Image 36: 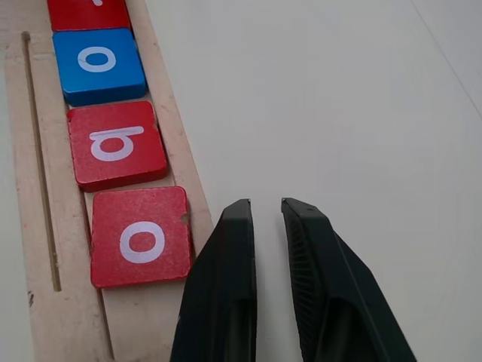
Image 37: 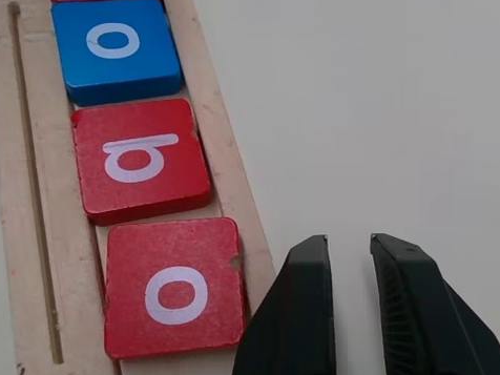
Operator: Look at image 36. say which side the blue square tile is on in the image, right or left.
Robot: left
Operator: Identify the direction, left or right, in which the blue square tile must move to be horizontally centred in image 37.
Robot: right
